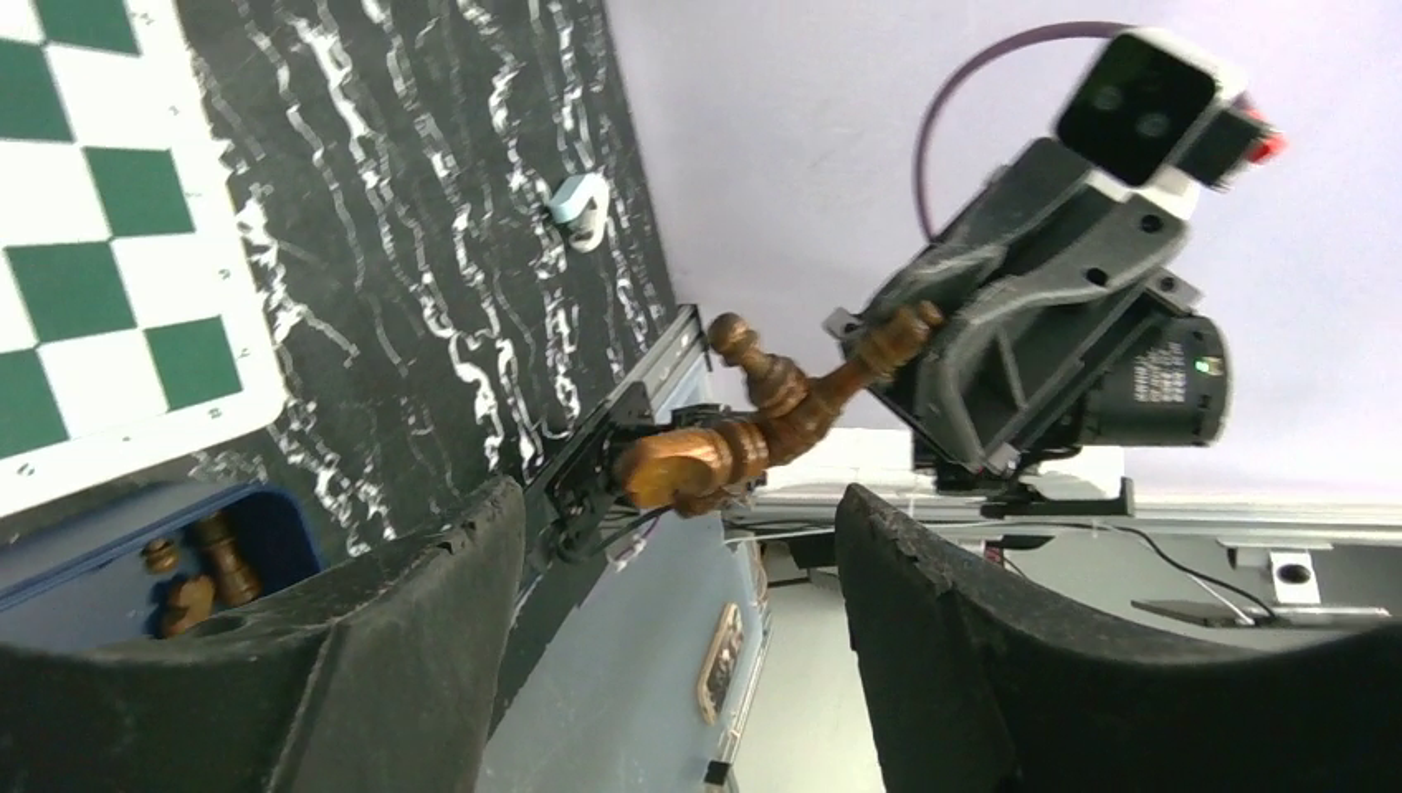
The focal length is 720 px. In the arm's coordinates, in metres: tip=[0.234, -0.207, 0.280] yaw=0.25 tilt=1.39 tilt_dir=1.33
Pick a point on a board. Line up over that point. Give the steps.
Board: at (138, 359)
Where the gripper would land: left of the image
Error right in the image ≈ 0.049 m
Error up in the image ≈ 0.061 m
Image right, in the arm's axes = (cos(yaw), sin(yaw)) = (cos(0.25), sin(0.25)) = (0.969, 0.247)
Image up, in the arm's axes = (-sin(yaw), cos(yaw)) = (-0.247, 0.969)
Move = error right * image right + error up * image up = 0.049 * (0.969, 0.247) + 0.061 * (-0.247, 0.969) = (0.032, 0.071) m
New position = tip + move = (0.234, -0.207) + (0.032, 0.071) = (0.266, -0.136) m
Distance to move = sqrt(0.032^2 + 0.071^2) = 0.078 m
Lined up before the move (within 0.02 m)? 0.078 >= 0.02, so no
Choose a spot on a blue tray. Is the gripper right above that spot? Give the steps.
Blue tray: at (75, 603)
Where the gripper would land: left of the image
Error right in the image ≈ 0.038 m
Error up in the image ≈ -0.038 m
Image right, in the arm's axes = (cos(yaw), sin(yaw)) = (cos(0.25), sin(0.25)) = (0.969, 0.247)
Image up, in the arm's axes = (-sin(yaw), cos(yaw)) = (-0.247, 0.969)
Move = error right * image right + error up * image up = 0.038 * (0.969, 0.247) + (-0.038) * (-0.247, 0.969) = (0.046, -0.027) m
New position = tip + move = (0.234, -0.207) + (0.046, -0.027) = (0.280, -0.234) m
Distance to move = sqrt(0.046^2 + (-0.027)^2) = 0.053 m
Lined up (within 0.02 m)? 0.053 >= 0.02, so no
